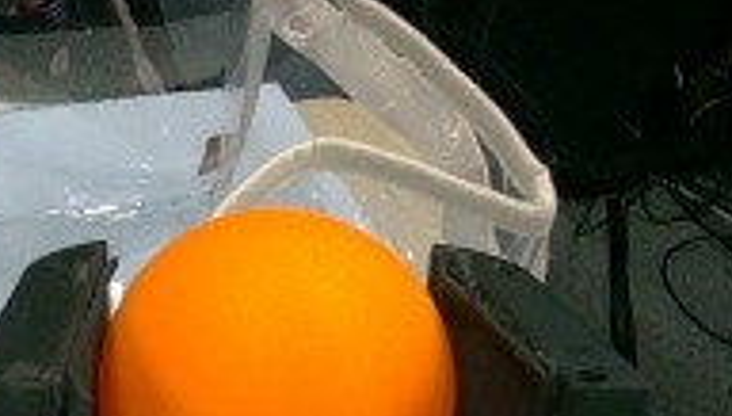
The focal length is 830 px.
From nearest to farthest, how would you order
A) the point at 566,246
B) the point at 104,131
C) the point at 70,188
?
1. the point at 70,188
2. the point at 104,131
3. the point at 566,246

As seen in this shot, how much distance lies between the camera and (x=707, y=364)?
1.544m

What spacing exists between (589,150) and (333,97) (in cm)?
120.2

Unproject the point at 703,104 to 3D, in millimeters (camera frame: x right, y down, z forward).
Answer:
(668, -204, 1865)

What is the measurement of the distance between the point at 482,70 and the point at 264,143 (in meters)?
1.157

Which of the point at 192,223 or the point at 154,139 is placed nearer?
the point at 192,223

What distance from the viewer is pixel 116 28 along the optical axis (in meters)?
0.412

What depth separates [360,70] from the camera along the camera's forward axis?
30.8 centimetres

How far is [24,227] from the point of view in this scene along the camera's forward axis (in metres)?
0.406

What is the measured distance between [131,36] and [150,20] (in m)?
0.016

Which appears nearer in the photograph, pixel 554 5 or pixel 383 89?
pixel 383 89

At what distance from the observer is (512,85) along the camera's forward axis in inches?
64.89

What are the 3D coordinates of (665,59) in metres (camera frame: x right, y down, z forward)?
(0.497, -0.251, 1.563)

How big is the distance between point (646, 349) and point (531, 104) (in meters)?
0.488

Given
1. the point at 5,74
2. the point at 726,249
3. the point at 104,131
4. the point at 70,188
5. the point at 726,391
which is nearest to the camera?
the point at 5,74

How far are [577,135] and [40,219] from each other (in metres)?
1.406

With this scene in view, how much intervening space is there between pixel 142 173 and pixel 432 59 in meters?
0.250

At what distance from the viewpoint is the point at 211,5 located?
1.348 ft

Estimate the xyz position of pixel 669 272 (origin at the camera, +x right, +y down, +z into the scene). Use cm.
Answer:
(55.3, 12.6, 168.5)

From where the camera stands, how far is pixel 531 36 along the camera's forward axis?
1568 millimetres

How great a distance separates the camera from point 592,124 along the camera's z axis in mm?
1673

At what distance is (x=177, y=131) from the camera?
1.632 feet
